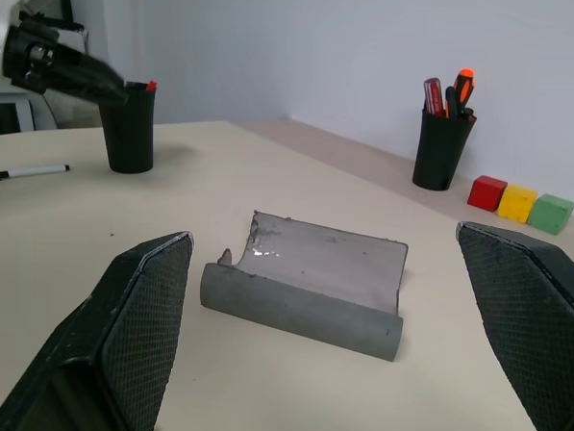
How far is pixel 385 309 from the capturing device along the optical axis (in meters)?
0.308

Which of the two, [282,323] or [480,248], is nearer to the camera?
[480,248]

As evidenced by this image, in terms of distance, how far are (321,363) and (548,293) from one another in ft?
0.686

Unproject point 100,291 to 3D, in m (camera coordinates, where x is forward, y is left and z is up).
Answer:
(0.066, 0.033, -0.013)

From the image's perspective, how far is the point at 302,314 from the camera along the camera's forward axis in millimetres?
269

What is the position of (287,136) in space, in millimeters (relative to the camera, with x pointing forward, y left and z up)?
(811, -3, 170)

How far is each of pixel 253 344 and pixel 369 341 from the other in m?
0.081

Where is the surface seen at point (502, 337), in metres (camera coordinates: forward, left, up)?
(0.080, -0.046, -0.026)

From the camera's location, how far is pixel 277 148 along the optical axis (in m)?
0.721

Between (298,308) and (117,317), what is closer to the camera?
(117,317)

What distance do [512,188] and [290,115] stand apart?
0.574m

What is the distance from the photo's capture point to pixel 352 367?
253mm

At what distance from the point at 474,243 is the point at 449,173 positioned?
542 mm

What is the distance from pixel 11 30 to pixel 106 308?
1.277 ft

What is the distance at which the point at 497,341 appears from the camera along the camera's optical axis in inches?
3.22

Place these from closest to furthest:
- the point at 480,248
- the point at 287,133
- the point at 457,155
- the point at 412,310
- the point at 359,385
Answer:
1. the point at 480,248
2. the point at 359,385
3. the point at 412,310
4. the point at 457,155
5. the point at 287,133

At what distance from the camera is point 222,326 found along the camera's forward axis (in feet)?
0.910

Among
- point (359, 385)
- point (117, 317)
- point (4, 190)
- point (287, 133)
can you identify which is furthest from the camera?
point (287, 133)

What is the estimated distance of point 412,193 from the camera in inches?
22.67

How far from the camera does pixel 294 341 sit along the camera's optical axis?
0.271 meters

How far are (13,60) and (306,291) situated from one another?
0.325 metres

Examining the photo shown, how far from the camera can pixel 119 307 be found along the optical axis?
6.2 centimetres
